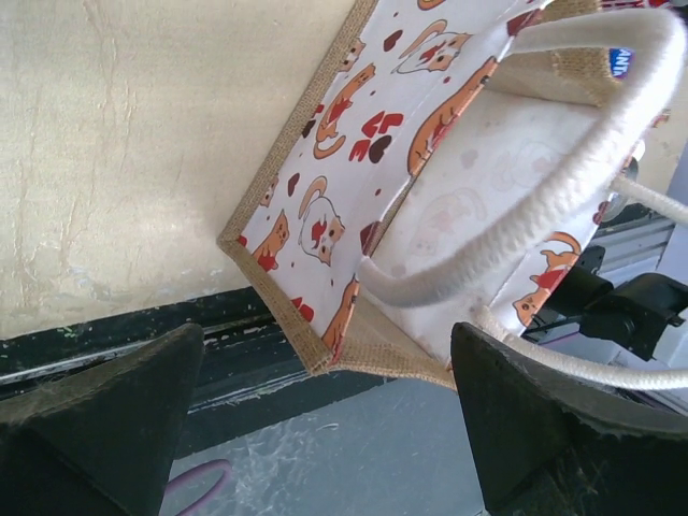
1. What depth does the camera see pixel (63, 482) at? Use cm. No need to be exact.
8
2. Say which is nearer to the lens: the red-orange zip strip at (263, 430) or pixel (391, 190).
not in this picture
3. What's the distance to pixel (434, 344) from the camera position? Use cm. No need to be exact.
28
